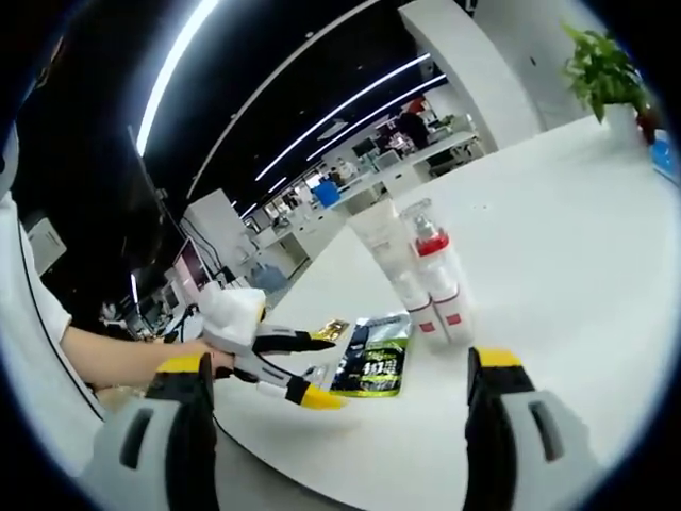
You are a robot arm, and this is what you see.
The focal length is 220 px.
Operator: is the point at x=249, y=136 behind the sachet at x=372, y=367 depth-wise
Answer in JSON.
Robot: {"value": true}
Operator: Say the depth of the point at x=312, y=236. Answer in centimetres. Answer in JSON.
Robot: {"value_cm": 309.4}
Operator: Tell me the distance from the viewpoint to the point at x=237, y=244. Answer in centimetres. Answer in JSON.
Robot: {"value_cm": 414.1}
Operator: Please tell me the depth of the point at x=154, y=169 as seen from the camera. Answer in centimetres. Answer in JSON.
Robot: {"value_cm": 237.1}
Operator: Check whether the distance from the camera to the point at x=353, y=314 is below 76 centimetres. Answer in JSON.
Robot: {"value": true}
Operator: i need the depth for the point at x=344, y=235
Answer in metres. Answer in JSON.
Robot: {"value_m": 1.077}
